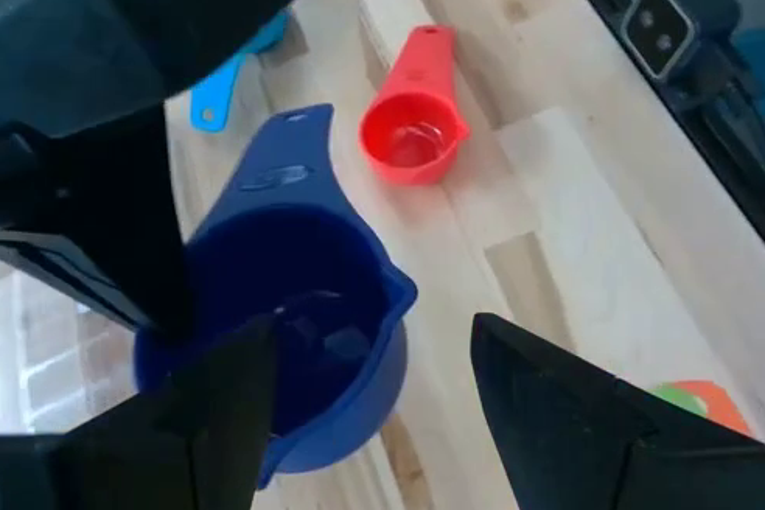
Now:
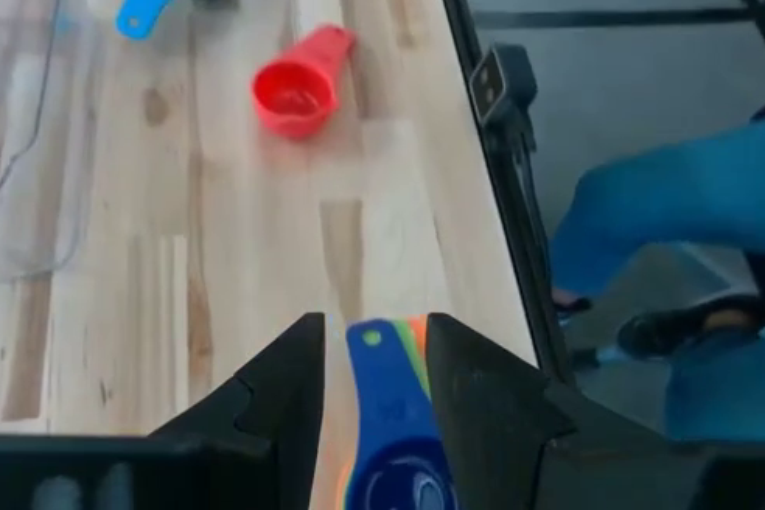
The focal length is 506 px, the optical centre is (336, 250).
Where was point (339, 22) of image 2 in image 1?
[428, 20]
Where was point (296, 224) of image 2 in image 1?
[465, 288]
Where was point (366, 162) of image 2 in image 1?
[522, 182]
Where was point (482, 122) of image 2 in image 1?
[660, 77]
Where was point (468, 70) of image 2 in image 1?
[612, 16]
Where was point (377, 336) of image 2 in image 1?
hidden
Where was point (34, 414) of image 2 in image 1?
out of view
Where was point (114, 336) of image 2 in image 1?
[308, 480]
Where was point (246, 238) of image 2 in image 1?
[413, 323]
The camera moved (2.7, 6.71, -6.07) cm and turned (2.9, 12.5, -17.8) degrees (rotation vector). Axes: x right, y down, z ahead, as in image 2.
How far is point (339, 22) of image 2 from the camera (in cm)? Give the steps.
In image 1: (428, 20)
Lens distortion: small
Without the rotation = (428, 20) rotated by (-2.9, -12.5, 17.8) degrees = (376, 76)
Parallax in y = 76 - 22 = 54 px
Pixels from centre = 76 - 250 = -174 px
Depth = (focal length * move down - pixels from centre * move ahead) / parallax = (506 * 6.71 - (-174) * (-6.07)) / 54 = (3395.26 - 1056.18) / 54 = 2339.08 / 54 = 43.3 cm
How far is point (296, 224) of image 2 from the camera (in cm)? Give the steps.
In image 1: (465, 288)
Lens distortion: small
Without the rotation = (465, 288) rotated by (-2.9, -12.5, 17.8) degrees = (333, 332)
Parallax in y = 332 - 224 = 108 px
Pixels from centre = 332 - 250 = 82 px
Depth = (focal length * move down - pixels from centre * move ahead) / parallax = (506 * 6.71 - 82 * (-6.07)) / 108 = (3395.26 - (-497.74)) / 108 = 3893 / 108 = 36.0 cm
